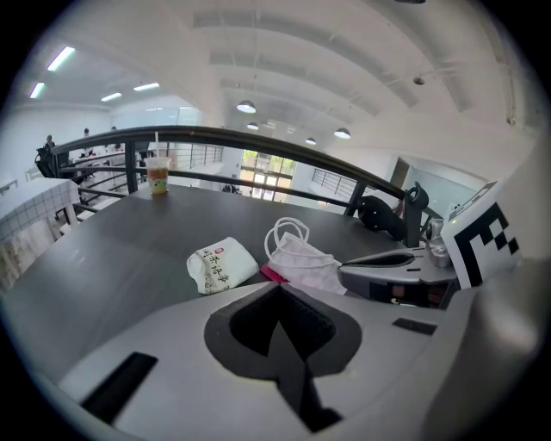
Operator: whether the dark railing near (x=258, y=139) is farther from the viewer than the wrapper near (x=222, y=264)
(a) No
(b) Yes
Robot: b
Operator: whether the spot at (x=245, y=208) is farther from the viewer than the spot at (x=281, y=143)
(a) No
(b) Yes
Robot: a
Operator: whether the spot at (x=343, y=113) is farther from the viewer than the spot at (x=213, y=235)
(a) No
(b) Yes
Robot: b
